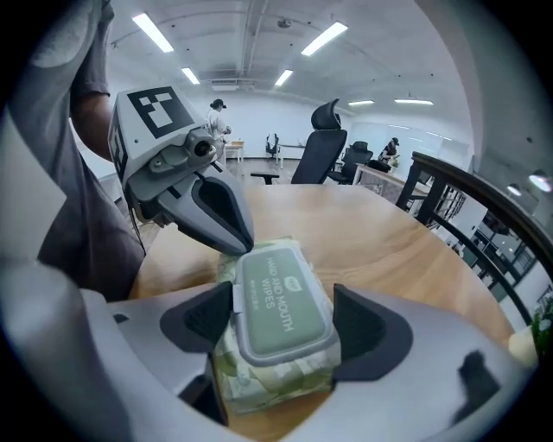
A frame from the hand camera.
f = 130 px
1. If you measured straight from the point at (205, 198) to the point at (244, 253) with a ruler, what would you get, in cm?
I get 8.2 cm.
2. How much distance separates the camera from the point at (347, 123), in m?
Maybe 4.483 m.
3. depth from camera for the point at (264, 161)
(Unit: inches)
That's 194.4 in.
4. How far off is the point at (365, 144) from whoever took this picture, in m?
1.947 m, roughly.
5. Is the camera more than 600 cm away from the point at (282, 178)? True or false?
false
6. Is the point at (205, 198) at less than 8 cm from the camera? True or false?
false
